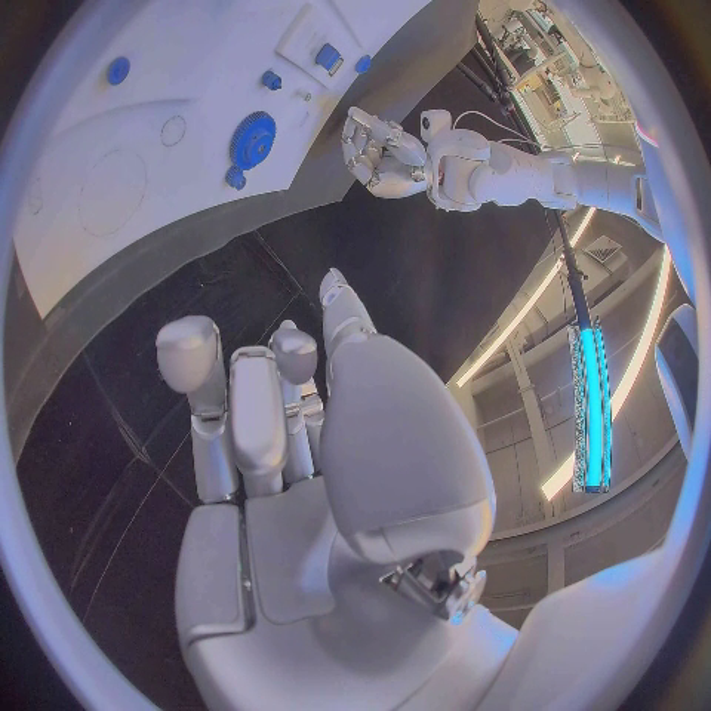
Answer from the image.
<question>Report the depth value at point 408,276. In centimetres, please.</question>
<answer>Approximately 105.4 centimetres.</answer>
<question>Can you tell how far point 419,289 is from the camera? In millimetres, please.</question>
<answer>Somewhere near 1081 millimetres.</answer>
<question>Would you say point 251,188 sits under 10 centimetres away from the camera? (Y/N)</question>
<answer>N</answer>
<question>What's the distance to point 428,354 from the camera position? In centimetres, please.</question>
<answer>Looks like 127.3 centimetres.</answer>
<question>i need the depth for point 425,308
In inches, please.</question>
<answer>44.5 inches from the camera.</answer>
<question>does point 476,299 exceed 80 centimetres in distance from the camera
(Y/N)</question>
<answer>Y</answer>
